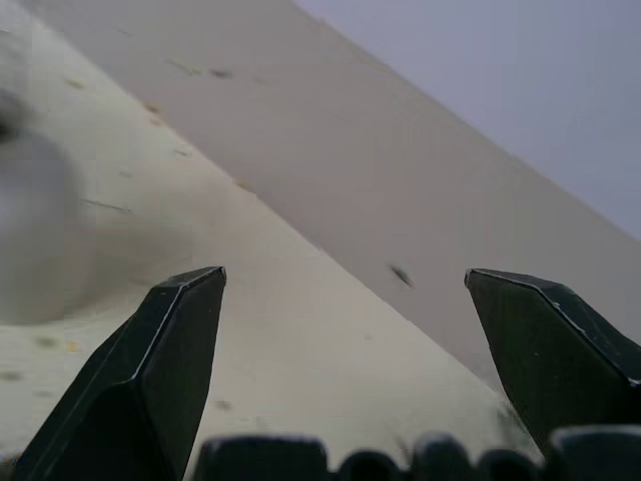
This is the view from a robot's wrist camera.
Quick one: depth of point (x=362, y=26)?
[A] 280.0 cm [B] 130.4 cm [C] 60.7 cm [D] 28.3 cm
C
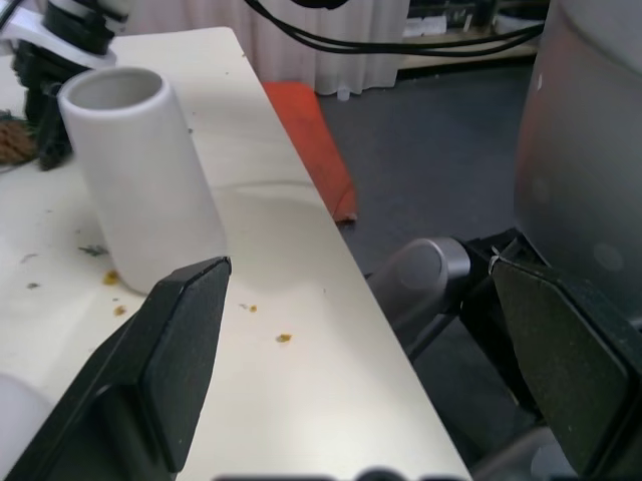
Quick one: depth of point (x=531, y=276)?
[A] 30.6 cm [B] 16.2 cm [C] 8.6 cm [D] 4.6 cm
C
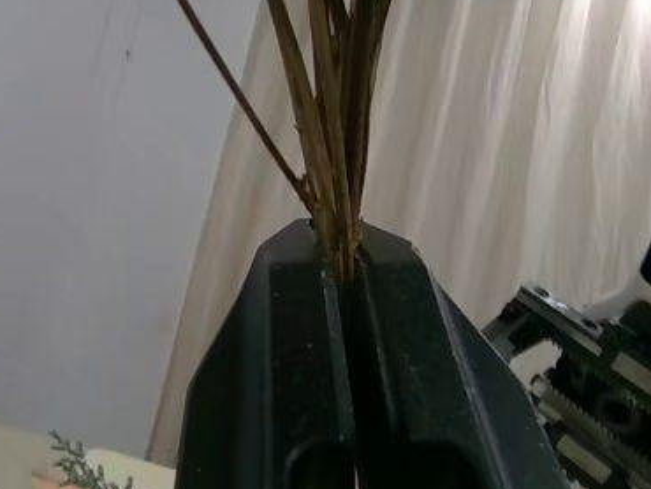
Quick one: depth of point (x=629, y=349)?
[A] 23.0 cm [B] 2.9 cm [C] 5.8 cm [D] 11.5 cm
A
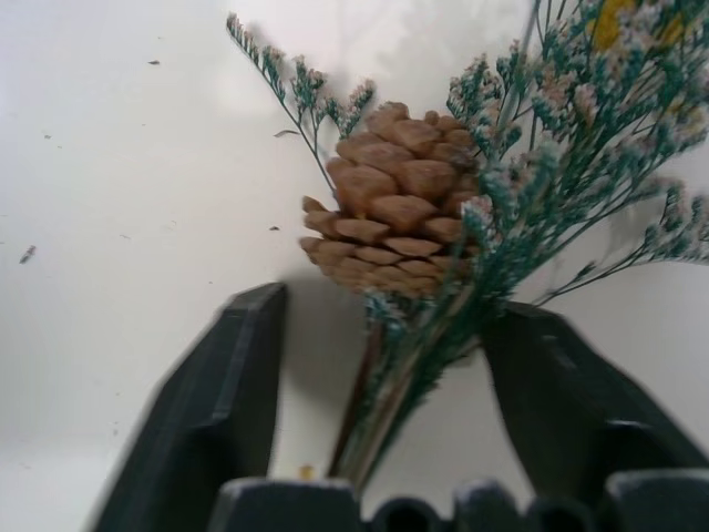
Quick one: depth of point (x=401, y=20)?
[A] 7.8 cm [B] 20.3 cm [C] 32.8 cm [D] 12.6 cm
D
